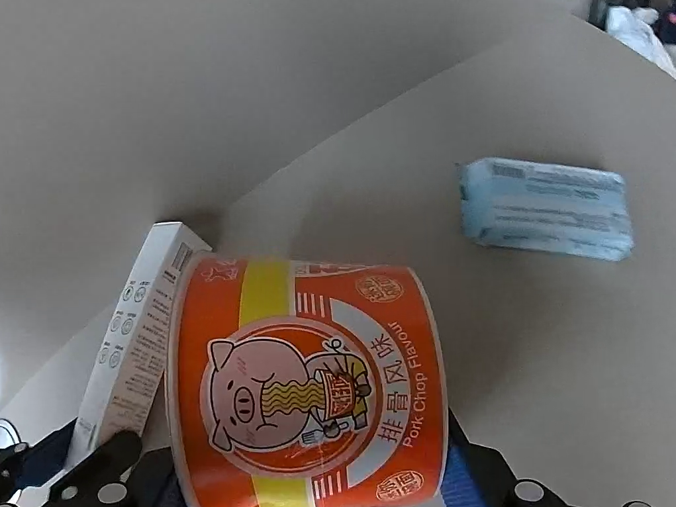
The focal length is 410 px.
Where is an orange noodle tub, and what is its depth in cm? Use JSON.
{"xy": [309, 395], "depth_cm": 8.9}
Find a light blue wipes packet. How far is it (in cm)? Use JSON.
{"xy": [515, 204], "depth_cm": 16.4}
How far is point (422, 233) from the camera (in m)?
0.192
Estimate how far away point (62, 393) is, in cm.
21.0
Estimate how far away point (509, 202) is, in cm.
16.5
